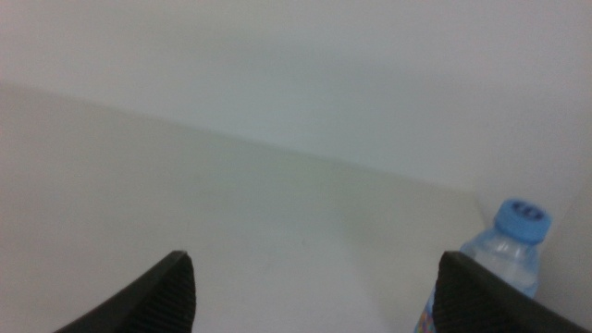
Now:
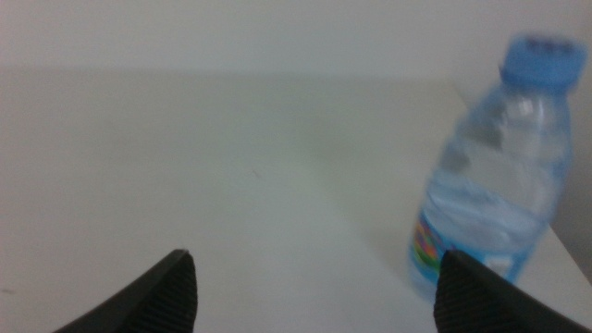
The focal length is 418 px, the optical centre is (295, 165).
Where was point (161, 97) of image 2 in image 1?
[239, 151]
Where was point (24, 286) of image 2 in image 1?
hidden
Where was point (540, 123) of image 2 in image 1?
[516, 258]
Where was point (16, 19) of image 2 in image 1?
[141, 66]
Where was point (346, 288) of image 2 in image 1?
out of view
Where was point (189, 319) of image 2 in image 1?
on the gripper
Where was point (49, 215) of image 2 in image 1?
[149, 231]
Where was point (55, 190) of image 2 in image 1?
[155, 212]
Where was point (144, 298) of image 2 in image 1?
on the gripper
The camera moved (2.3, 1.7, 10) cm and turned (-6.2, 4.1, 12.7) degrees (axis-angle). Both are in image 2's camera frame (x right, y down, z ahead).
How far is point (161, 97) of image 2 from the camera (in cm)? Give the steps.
Match in image 1: (239, 151)
Lens distortion: small
Without the rotation = (239, 151) rotated by (6.2, -4.1, -12.7) degrees = (201, 122)
Shift in x = 201 - 161 = 40 px
Pixels from centre = 201 - 295 = -94 px
Depth = (focal length * move right - pixels from centre * move ahead) / shift = (418 * 2.3 - (-94) * 10) / 40 = (961.4 - (-940)) / 40 = 1901.4 / 40 = 47.5 cm
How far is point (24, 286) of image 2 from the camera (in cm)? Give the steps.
Match in image 1: hidden, so can't triangulate
Depth ≈ 26.3 cm
